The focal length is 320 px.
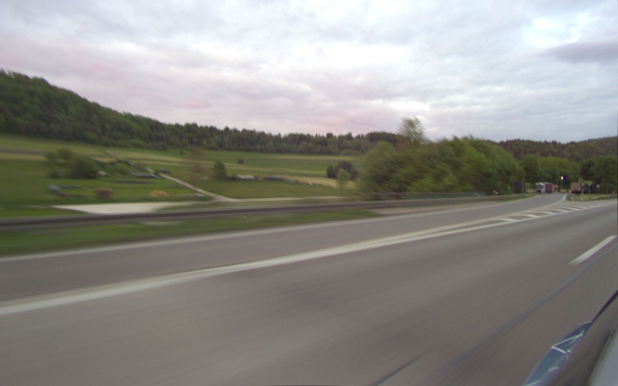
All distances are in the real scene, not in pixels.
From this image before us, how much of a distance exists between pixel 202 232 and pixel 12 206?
2422 inches

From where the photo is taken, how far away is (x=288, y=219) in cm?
1351

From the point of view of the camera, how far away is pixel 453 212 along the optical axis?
20.5 meters

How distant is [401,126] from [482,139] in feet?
48.9

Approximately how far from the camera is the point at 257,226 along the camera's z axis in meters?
12.1

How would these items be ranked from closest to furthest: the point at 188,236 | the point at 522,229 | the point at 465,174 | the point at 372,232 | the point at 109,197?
the point at 188,236 < the point at 372,232 < the point at 522,229 < the point at 465,174 < the point at 109,197

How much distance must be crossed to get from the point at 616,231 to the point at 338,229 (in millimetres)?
10317

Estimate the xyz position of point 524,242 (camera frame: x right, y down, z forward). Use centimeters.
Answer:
(633, 146, 920)

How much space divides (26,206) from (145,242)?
202 ft

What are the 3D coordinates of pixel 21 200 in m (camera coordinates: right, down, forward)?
(-53.35, 1.98, 60.22)

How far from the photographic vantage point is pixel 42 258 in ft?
21.9

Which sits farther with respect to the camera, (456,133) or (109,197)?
(109,197)

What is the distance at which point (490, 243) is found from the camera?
8768 mm

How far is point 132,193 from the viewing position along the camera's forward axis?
259 ft

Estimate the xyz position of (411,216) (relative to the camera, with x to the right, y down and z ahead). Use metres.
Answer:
(5.74, 1.43, 17.22)

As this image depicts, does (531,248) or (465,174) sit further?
(465,174)

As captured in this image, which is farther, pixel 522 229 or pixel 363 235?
pixel 522 229

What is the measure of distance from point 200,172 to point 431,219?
67.5m

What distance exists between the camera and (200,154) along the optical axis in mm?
73092

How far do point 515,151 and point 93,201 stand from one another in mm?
85235

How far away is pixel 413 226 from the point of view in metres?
12.5

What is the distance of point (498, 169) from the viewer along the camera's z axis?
180 ft

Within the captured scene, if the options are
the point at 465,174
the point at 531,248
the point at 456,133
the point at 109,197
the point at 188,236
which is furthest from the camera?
the point at 109,197
